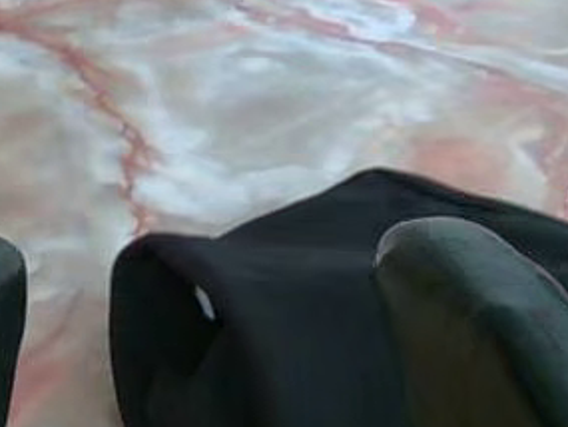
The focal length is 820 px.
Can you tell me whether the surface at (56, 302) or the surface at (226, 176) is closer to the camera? surface at (56, 302)
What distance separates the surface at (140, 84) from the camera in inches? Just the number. 17.5
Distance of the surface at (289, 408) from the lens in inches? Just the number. 6.9
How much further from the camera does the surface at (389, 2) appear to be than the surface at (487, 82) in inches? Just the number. 4.4
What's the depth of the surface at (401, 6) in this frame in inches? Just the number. 23.6
